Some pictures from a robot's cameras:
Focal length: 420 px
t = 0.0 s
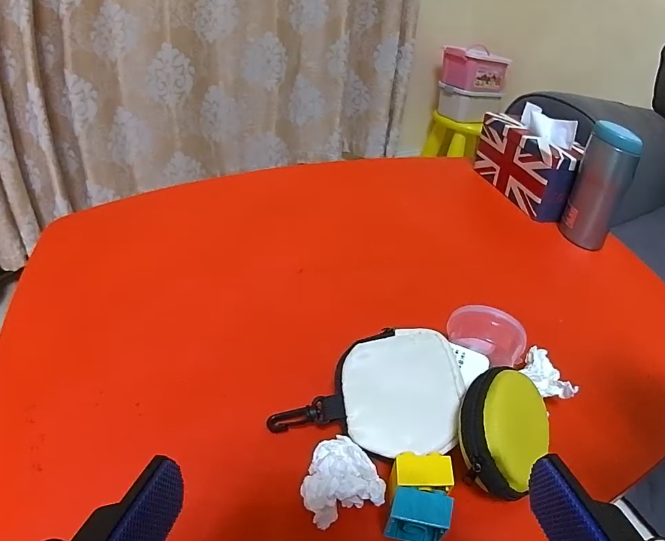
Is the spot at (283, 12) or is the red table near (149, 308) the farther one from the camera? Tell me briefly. The spot at (283, 12), it's more distant.
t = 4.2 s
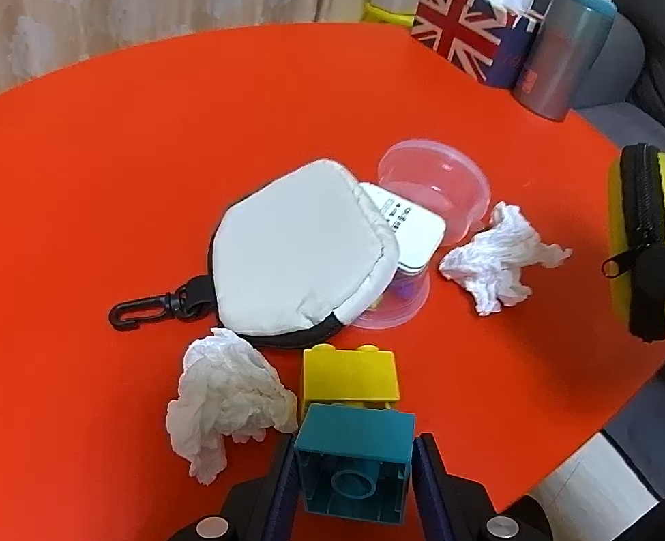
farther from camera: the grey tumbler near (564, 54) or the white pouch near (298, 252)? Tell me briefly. I'd go with the grey tumbler.
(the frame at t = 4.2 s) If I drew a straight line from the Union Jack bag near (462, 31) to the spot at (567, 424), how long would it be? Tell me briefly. They're about 17.2 inches apart.
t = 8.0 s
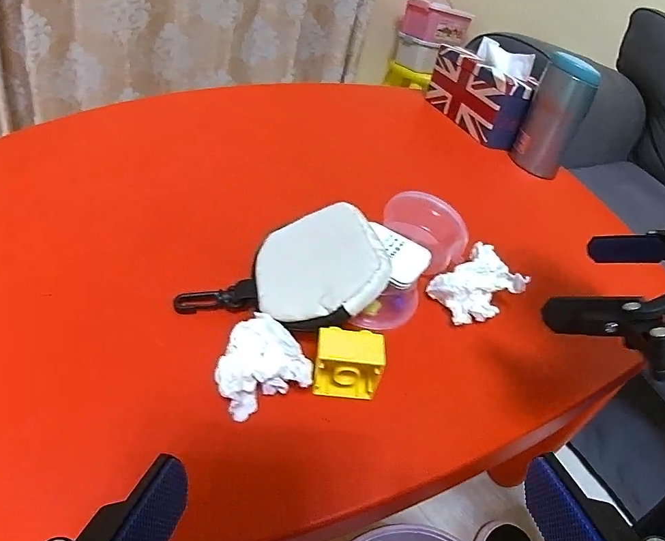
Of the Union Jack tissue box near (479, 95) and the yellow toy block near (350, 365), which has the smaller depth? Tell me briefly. Should be the yellow toy block.
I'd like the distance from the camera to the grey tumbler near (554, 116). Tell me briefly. It's roughly 16.7 inches from the lens.
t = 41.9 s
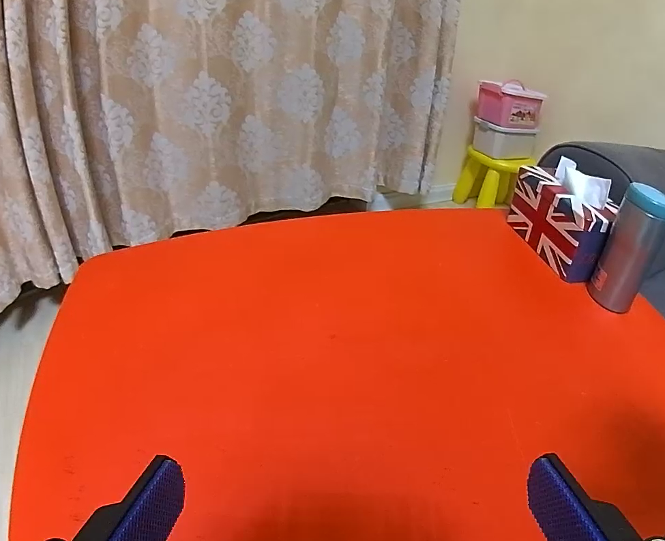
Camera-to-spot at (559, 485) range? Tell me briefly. It's roughly 3.1 inches from the lens.
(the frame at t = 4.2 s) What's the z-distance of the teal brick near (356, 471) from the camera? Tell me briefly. It's roughly 4.0 inches from the lens.
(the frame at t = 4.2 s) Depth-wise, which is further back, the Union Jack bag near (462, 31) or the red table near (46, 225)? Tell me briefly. Looks like the Union Jack bag.
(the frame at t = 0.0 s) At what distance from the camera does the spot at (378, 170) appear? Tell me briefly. The spot at (378, 170) sits about 23.1 inches away.
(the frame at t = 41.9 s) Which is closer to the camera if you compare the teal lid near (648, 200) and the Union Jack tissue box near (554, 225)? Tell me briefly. The teal lid is the nearer one.
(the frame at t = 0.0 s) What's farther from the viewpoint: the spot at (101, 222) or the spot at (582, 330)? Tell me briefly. The spot at (101, 222) is more distant.
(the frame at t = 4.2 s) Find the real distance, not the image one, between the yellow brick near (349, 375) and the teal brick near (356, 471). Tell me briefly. Roughly 1.5 inches in a straight line.
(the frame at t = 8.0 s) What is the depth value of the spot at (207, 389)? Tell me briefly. That's 8.0 inches.
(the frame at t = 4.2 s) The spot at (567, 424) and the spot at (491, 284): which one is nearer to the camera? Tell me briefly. Pretty sure it's the spot at (567, 424).
